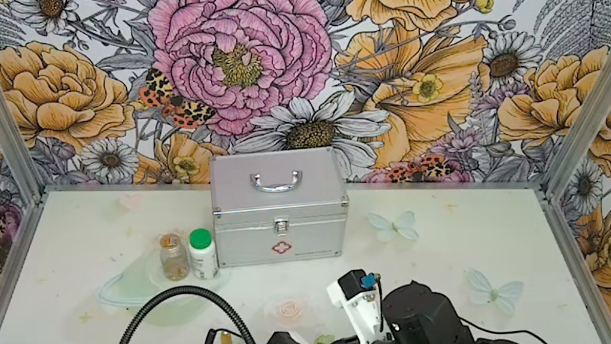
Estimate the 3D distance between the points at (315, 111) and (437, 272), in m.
0.41
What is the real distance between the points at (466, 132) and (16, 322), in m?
0.98
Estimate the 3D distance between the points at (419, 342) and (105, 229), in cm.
79.7
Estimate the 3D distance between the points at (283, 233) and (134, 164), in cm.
41.4
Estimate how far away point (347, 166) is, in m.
1.25
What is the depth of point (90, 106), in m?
1.11
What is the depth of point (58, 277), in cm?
108.6
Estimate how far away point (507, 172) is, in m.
1.27
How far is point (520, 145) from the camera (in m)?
1.21
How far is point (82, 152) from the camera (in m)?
1.20
